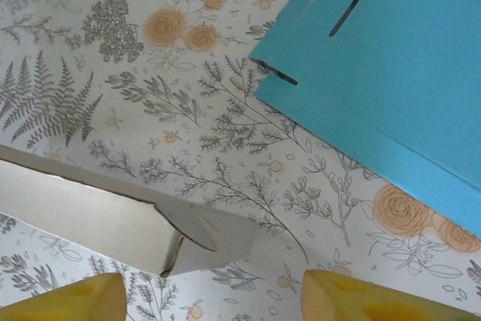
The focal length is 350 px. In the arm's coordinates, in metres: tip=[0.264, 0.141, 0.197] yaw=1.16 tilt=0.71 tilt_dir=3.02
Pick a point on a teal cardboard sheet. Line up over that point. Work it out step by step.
Teal cardboard sheet: at (392, 88)
Going straight down, the gripper lands at: (268, 255)
Gap right in the image: about 0.100 m
Gap up in the image: about 0.119 m
Image right, in the arm's axes = (cos(yaw), sin(yaw)) = (cos(1.16), sin(1.16)) = (0.399, 0.917)
Image up, in the arm's axes = (-sin(yaw), cos(yaw)) = (-0.917, 0.399)
Move = gap right * image right + gap up * image up = 0.100 * (0.399, 0.917) + 0.119 * (-0.917, 0.399) = (-0.069, 0.139) m
Goal = tip + move = (0.264, 0.141) + (-0.069, 0.139) = (0.195, 0.280) m
Length of the move = sqrt((-0.069)^2 + 0.139^2) = 0.155 m
Lined up already (within 0.02 m)? 0.155 >= 0.02, so no
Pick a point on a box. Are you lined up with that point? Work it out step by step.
Box: at (165, 235)
Going straight down, the gripper lands at: (268, 255)
Gap right in the image: about -0.024 m
Gap up in the image: about 0.015 m
Image right, in the arm's axes = (cos(yaw), sin(yaw)) = (cos(1.16), sin(1.16)) = (0.399, 0.917)
Image up, in the arm's axes = (-sin(yaw), cos(yaw)) = (-0.917, 0.399)
Move = gap right * image right + gap up * image up = -0.024 * (0.399, 0.917) + 0.015 * (-0.917, 0.399) = (-0.023, -0.016) m
Goal = tip + move = (0.264, 0.141) + (-0.023, -0.016) = (0.241, 0.125) m
Length of the move = sqrt((-0.023)^2 + (-0.016)^2) = 0.028 m
Lined up (within 0.02 m)? 0.028 >= 0.02, so no
